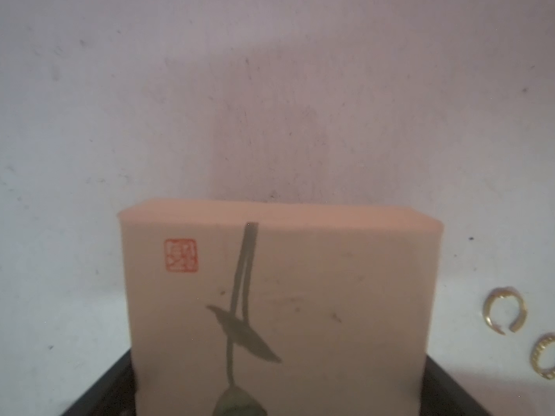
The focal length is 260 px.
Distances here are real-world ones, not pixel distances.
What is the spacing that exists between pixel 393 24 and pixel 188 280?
0.14 metres

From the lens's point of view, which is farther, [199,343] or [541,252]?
[541,252]

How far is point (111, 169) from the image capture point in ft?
0.40

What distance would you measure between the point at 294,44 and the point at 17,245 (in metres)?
0.16

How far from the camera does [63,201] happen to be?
0.12 meters

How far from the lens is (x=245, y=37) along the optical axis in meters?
0.12

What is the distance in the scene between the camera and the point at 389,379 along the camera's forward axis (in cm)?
7.2

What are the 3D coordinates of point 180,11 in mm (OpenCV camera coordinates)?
(-44, -84, 117)

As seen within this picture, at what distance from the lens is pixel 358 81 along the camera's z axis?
123 millimetres

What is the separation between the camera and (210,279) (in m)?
0.07

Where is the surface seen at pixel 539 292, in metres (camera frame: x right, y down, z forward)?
(0.132, 0.040, 0.135)

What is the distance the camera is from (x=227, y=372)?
70 mm

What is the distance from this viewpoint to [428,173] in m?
0.13

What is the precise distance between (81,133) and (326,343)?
0.435ft

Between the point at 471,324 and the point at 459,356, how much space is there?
17 millimetres

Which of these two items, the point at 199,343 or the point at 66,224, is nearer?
the point at 199,343

